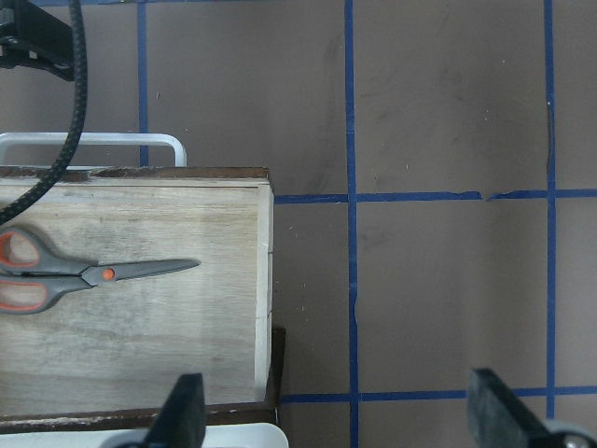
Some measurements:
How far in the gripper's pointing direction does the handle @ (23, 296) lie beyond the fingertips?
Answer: 22.6 centimetres
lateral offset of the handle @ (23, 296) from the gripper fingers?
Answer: 26.4 centimetres left
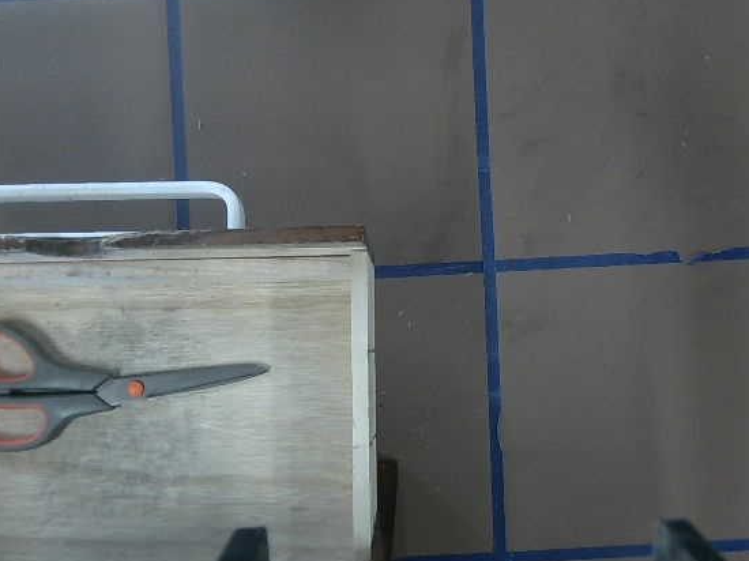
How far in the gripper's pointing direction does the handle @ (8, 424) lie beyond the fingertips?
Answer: 22.6 centimetres
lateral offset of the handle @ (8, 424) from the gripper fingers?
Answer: 26.3 centimetres left
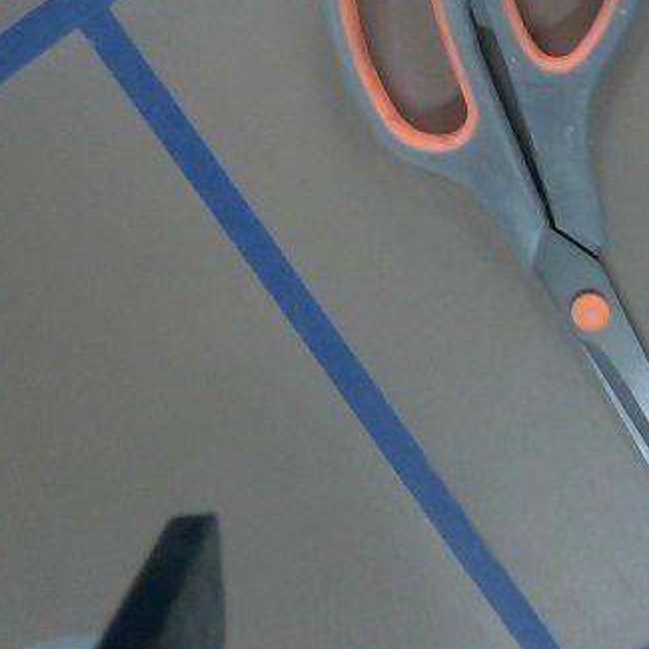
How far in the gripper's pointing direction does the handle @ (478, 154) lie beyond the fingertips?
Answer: 7.3 centimetres
